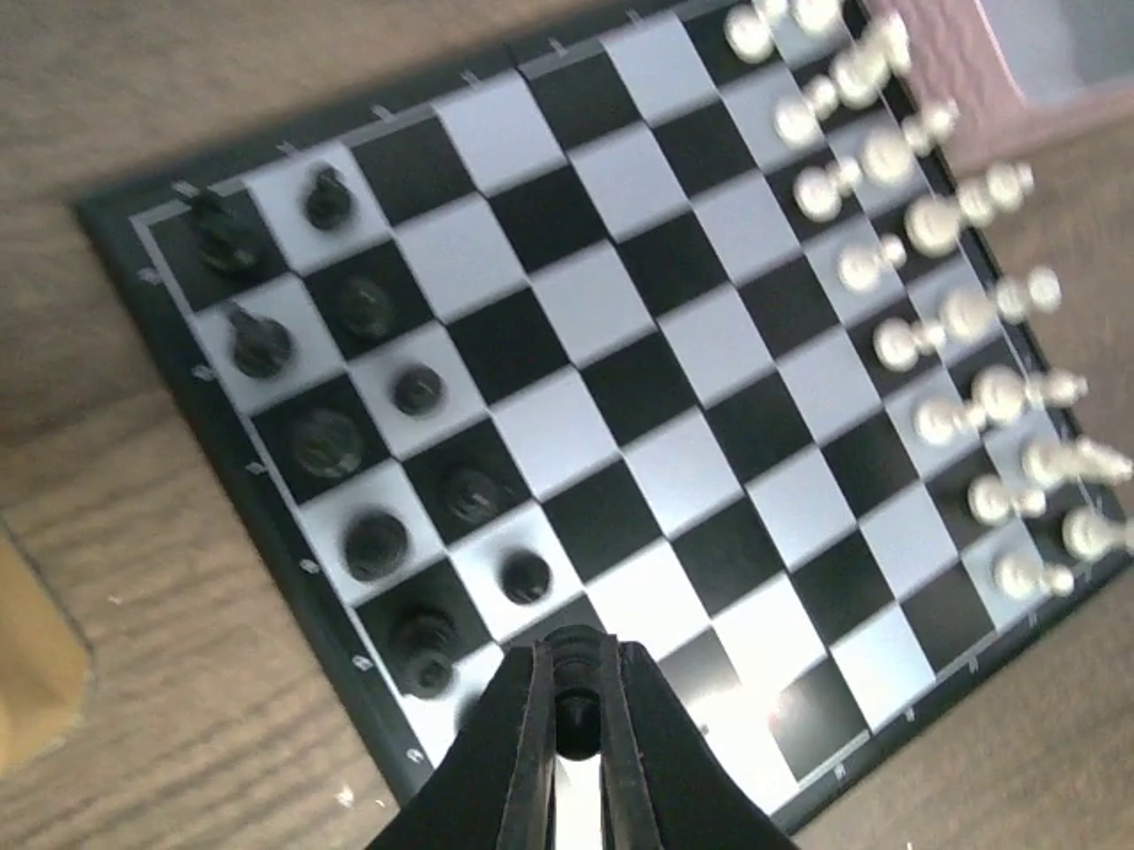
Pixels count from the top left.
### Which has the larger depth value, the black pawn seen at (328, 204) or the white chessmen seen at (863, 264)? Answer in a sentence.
The white chessmen lies farther out.

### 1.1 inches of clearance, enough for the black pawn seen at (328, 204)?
yes

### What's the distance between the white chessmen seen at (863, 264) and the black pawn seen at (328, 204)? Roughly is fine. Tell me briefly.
~7 inches

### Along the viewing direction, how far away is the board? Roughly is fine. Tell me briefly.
Roughly 9 inches.

